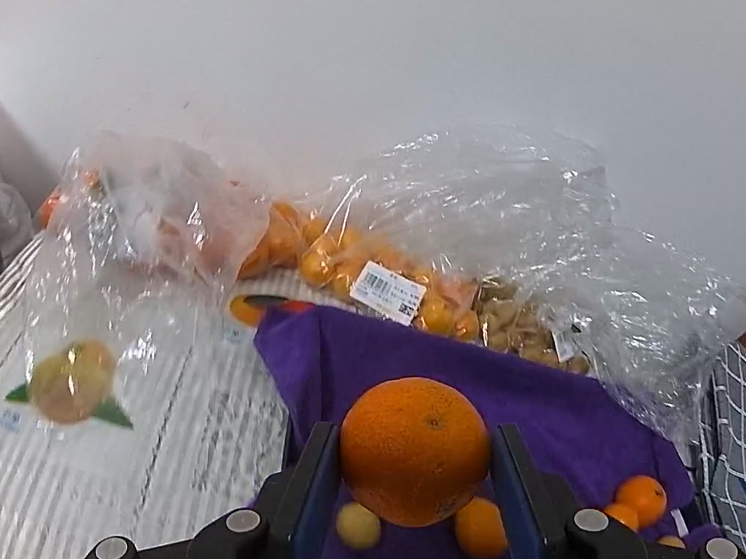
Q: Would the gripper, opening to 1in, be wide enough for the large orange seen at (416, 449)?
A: no
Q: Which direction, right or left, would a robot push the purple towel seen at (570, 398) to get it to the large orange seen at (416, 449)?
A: left
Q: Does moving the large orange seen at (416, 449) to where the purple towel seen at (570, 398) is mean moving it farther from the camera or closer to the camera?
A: farther
